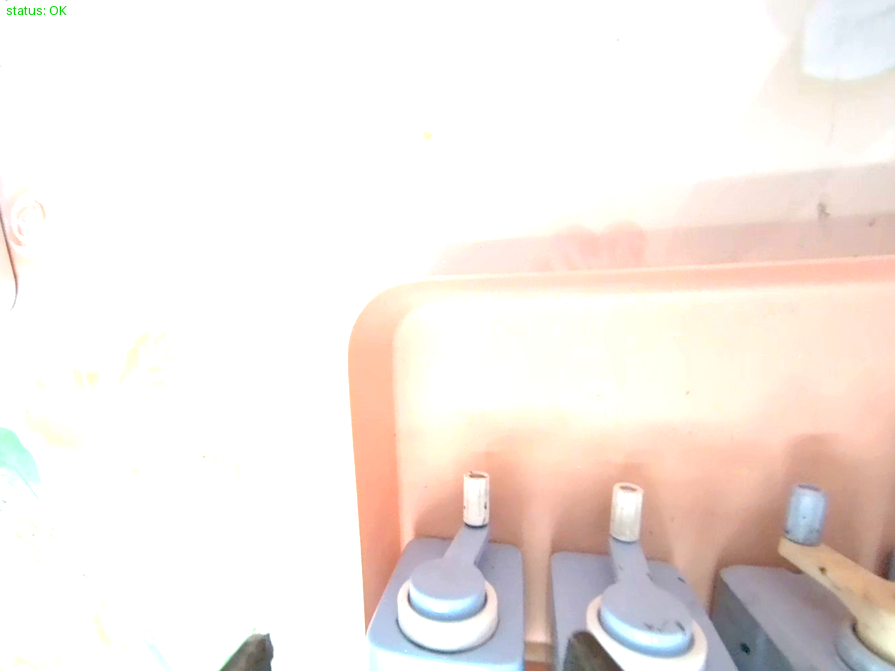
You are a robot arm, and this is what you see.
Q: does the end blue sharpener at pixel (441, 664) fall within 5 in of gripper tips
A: yes
